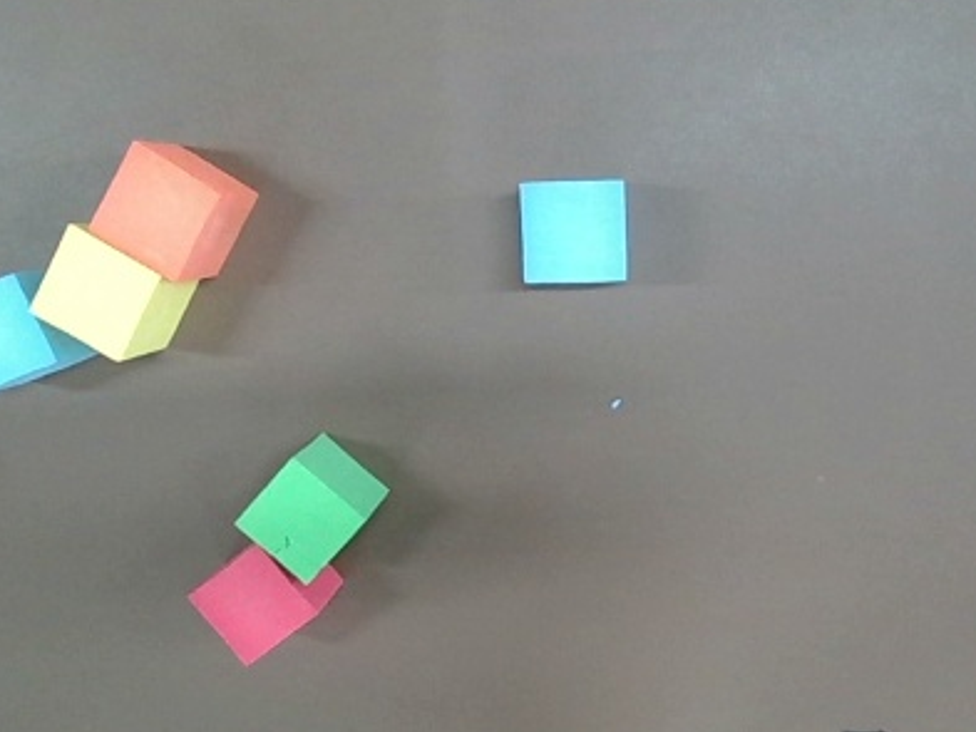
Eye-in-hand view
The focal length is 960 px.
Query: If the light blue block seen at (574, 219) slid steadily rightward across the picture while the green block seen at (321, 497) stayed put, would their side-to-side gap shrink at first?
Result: no
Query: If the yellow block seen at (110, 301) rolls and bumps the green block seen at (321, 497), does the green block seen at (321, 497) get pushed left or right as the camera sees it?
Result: right
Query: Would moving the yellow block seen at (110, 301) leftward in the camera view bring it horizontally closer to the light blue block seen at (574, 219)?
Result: no
